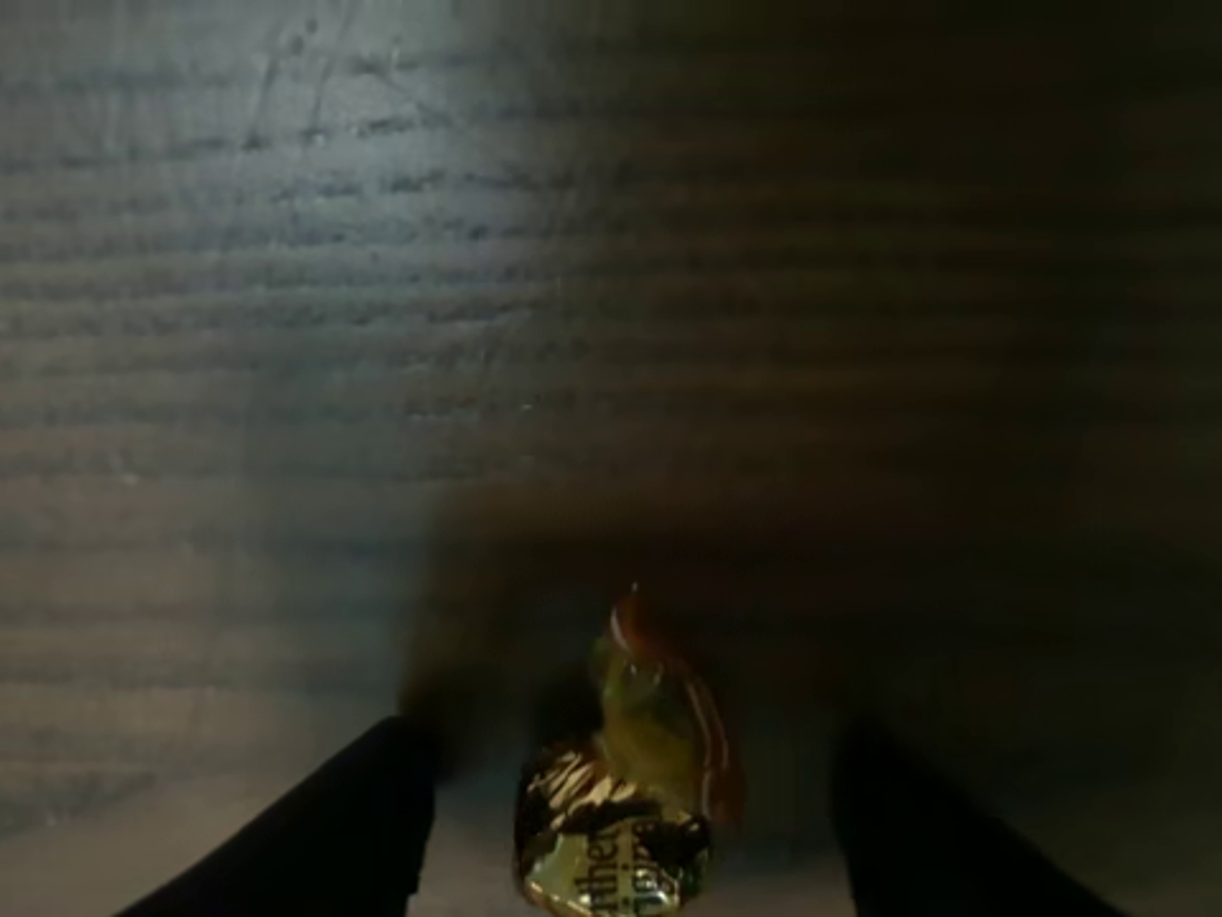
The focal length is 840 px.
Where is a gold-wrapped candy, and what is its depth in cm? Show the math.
Position in the image: (632, 790)
Edge pixels: (571, 742), (723, 824)
Apparent size = sqrt((723 - 571)^2 + (824 - 742)^2) = 173 px
Physical size: about 1.7 cm
Depth = focal length * physical size / apparent size = 840 * 1.7 / 173 = 8.3 cm
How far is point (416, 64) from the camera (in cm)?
6.7
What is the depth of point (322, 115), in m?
0.069
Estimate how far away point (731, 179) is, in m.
0.070
